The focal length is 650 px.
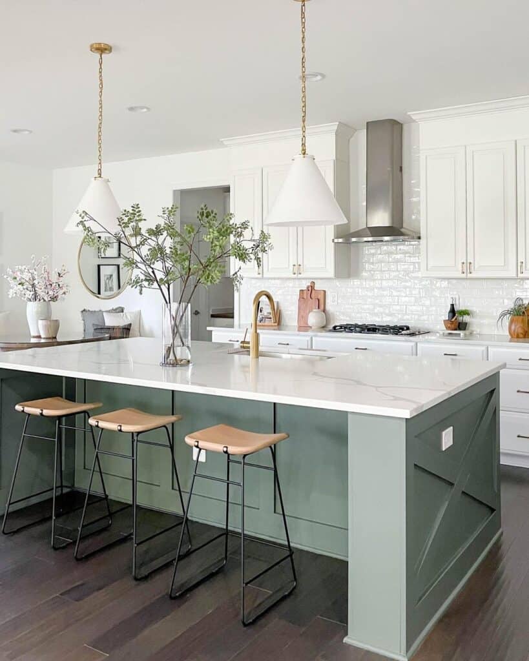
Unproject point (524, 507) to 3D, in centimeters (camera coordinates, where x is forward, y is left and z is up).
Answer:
(398, -160, -109)

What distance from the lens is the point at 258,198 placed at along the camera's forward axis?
6.31 meters

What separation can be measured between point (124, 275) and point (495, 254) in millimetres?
4496

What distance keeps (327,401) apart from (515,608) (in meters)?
1.25

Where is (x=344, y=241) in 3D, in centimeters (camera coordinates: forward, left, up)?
(580, -72, 80)

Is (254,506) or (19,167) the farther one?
(19,167)

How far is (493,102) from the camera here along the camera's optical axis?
16.7 feet

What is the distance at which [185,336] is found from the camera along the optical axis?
349 cm

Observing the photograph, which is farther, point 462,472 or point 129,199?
point 129,199

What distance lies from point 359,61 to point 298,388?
8.33 ft

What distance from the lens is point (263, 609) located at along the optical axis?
271cm

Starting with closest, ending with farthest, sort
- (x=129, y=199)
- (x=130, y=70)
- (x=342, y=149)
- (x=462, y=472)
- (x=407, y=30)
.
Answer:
1. (x=462, y=472)
2. (x=407, y=30)
3. (x=130, y=70)
4. (x=342, y=149)
5. (x=129, y=199)

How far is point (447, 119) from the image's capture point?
5.34 m

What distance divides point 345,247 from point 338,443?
3.29 meters

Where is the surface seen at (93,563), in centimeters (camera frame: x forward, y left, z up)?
(316, 84, -114)

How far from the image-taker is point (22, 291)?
5965 mm

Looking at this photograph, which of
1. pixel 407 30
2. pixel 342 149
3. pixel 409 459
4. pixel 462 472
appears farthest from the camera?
pixel 342 149

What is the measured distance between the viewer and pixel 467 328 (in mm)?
5633

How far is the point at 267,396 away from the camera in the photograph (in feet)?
8.58

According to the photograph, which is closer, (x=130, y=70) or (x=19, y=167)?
(x=130, y=70)

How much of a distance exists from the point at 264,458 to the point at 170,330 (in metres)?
0.85

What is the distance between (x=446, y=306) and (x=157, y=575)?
371 centimetres

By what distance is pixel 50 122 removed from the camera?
5.88 m
